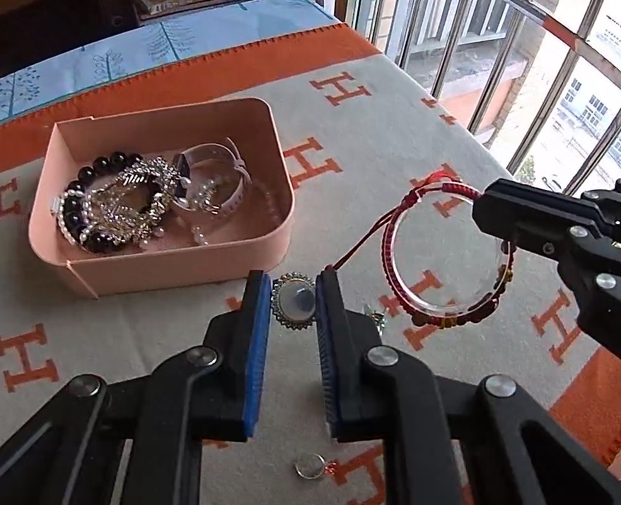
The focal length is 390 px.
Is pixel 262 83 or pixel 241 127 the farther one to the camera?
pixel 262 83

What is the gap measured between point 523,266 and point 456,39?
546 mm

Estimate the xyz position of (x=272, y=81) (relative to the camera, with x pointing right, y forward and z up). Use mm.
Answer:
(-38, 359, 170)

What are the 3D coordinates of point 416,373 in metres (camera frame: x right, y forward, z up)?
(0.022, 0.076, -0.026)

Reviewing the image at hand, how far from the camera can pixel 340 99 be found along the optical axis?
1.155 feet

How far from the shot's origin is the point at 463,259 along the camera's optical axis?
0.28 metres

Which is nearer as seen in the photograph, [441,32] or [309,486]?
[309,486]

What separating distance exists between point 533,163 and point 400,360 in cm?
67.2

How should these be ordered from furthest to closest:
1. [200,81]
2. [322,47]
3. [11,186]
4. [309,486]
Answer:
1. [322,47]
2. [200,81]
3. [11,186]
4. [309,486]

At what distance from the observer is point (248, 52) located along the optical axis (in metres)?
0.38

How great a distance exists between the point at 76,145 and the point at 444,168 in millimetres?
315

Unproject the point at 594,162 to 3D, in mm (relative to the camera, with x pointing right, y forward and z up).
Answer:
(453, 482, 115)

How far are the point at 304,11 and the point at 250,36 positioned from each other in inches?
3.96

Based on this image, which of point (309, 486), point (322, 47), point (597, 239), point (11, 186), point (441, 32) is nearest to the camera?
point (597, 239)

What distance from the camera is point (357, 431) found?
0.07 metres

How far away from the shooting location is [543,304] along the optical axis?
261 millimetres

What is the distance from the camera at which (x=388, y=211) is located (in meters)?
0.29

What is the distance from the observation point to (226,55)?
0.38 metres

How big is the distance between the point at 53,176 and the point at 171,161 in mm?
98

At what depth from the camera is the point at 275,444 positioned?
20.7 centimetres

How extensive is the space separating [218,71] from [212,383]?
0.36m

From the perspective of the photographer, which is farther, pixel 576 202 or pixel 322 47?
pixel 322 47

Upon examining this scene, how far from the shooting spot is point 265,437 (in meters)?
0.21
